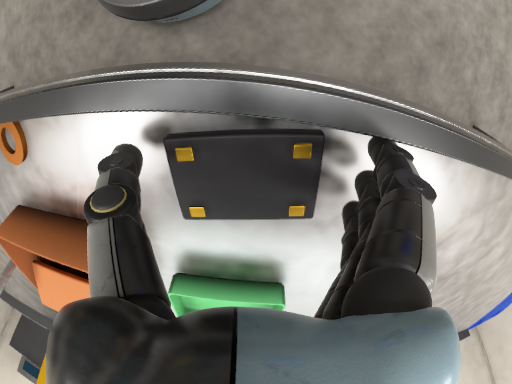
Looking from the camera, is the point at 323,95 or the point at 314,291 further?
the point at 314,291

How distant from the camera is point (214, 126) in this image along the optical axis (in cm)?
16.3

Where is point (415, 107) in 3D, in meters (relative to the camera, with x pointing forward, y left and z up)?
(0.146, -0.131, 0.069)

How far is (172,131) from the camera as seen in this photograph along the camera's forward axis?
165mm

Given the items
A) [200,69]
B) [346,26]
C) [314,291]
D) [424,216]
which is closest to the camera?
[424,216]

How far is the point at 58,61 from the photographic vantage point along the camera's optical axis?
0.754 m

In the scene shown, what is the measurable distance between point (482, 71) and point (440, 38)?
16.19 inches

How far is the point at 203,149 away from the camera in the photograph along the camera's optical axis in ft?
0.528

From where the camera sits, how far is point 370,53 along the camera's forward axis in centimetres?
79.2

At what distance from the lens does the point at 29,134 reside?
0.512ft

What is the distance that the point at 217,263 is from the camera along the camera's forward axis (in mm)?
261

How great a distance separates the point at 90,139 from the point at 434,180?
0.338 m

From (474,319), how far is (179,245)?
4.908 ft

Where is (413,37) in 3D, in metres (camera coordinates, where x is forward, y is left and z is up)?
(0.710, -0.736, 0.722)

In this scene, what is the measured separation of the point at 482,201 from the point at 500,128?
1.645m

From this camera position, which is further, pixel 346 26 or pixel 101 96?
pixel 346 26

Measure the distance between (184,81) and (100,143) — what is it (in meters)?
0.125

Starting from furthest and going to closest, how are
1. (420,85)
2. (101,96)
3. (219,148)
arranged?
1. (420,85)
2. (219,148)
3. (101,96)

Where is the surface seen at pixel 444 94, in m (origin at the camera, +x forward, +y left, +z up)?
(0.849, -1.014, 0.524)

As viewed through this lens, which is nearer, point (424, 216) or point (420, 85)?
point (424, 216)

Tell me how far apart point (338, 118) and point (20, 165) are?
0.352 meters

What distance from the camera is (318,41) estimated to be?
78.5 cm

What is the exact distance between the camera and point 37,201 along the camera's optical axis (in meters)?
0.213
